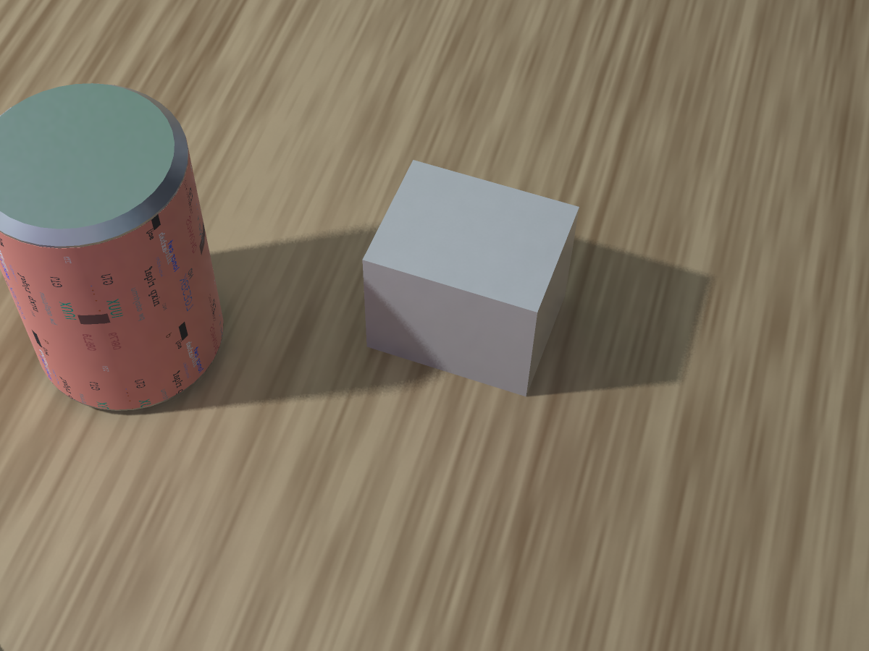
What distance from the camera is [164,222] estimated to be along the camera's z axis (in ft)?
1.436

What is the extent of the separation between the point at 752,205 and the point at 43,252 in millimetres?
307

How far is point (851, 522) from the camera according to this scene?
487mm

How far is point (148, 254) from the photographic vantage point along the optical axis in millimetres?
441

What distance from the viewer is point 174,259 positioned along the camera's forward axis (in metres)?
0.455

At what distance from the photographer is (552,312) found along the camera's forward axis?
52.0 cm

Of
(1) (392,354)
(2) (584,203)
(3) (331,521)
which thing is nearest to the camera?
(3) (331,521)

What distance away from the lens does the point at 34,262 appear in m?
0.433

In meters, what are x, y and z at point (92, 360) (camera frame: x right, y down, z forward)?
(-0.125, 0.013, 0.478)

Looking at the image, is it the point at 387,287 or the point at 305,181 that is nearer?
the point at 387,287

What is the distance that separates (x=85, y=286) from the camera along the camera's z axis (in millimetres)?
440

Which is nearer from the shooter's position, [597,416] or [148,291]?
[148,291]

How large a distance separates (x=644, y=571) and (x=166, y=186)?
0.217 m

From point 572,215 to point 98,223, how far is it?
0.177 m

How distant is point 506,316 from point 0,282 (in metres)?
0.218

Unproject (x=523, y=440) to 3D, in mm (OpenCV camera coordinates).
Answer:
(34, 44, 506)

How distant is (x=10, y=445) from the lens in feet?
1.644

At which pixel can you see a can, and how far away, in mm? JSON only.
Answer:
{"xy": [106, 245], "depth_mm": 427}
